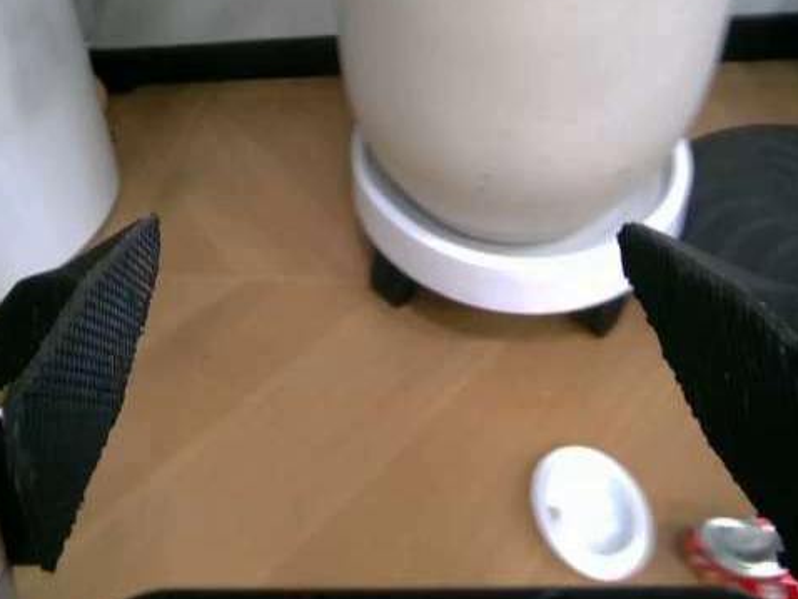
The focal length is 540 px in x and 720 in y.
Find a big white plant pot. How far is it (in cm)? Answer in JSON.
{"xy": [530, 22], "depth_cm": 43.5}
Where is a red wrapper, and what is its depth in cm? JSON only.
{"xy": [738, 554], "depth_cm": 44.0}
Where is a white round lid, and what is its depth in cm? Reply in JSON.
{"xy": [591, 511], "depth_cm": 48.8}
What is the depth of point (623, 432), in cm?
54.1
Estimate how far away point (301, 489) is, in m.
0.539
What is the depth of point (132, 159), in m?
0.950
